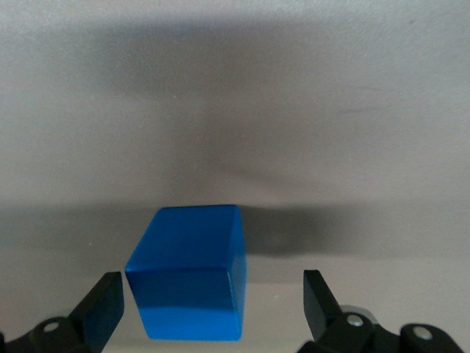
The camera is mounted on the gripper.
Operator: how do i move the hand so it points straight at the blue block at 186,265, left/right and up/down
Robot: 10 mm left and 18 mm up
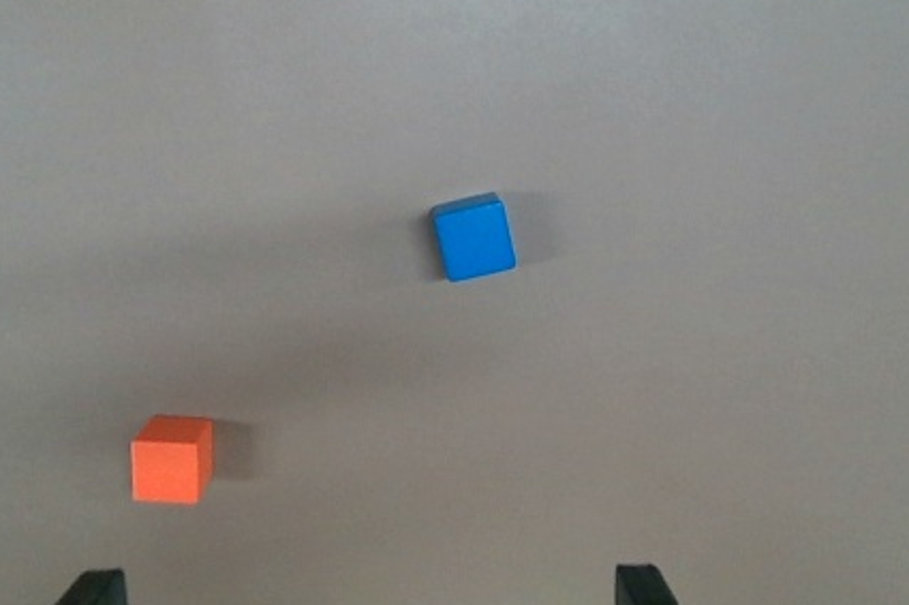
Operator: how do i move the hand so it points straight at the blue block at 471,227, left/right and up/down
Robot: 46 mm right and 47 mm up
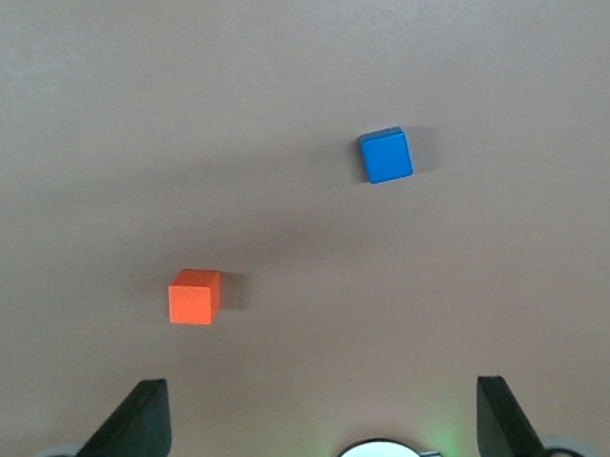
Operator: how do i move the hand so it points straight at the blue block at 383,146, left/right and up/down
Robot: 43 mm right and 65 mm up
